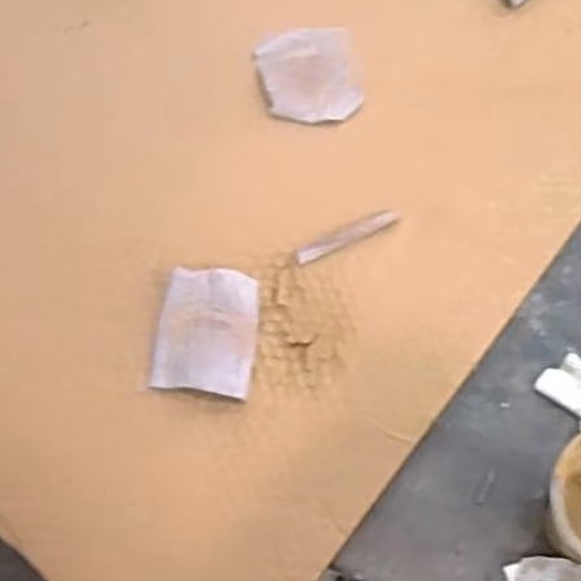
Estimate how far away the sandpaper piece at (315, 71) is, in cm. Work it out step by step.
Opposite edges: (257, 76), (356, 76)
True size: about 10.9 cm
Size in pixels = 356 - 257 = 99 px
Focal length: about 840 px
Distance = focal length * true size / size in pixels = 840 * 10.9 / 99 = 92.5 cm
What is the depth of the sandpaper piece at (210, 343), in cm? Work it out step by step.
Opposite edges: (211, 268), (210, 396)
True size: about 12.2 cm
Size in pixels = sqrt((211 - 210)^2 + (396 - 268)^2) = 128 px
Distance = focal length * true size / size in pixels = 840 * 12.2 / 128 = 80.1 cm
